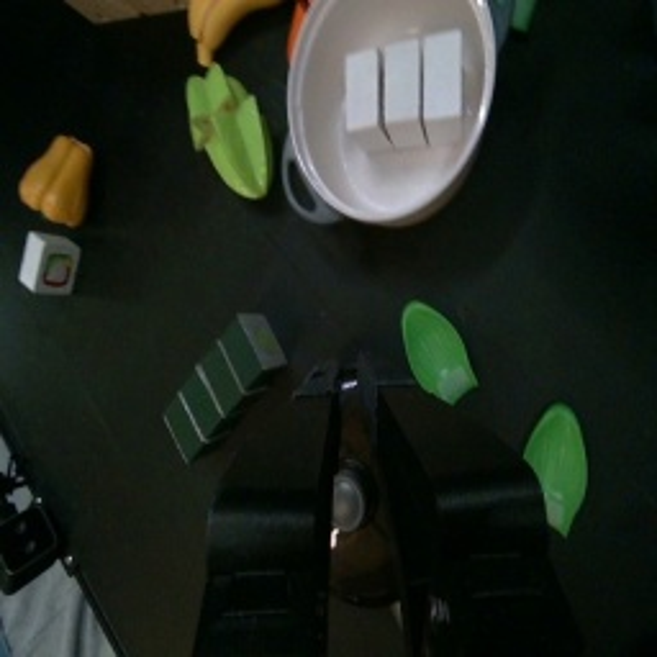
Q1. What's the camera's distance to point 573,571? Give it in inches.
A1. 10.0 inches

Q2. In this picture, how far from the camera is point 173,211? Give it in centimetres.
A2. 35.6 centimetres

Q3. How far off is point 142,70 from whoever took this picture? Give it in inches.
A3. 14.8 inches

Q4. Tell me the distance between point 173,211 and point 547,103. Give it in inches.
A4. 11.7 inches

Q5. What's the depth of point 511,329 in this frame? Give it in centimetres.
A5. 26.5 centimetres

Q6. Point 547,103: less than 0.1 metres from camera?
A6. No

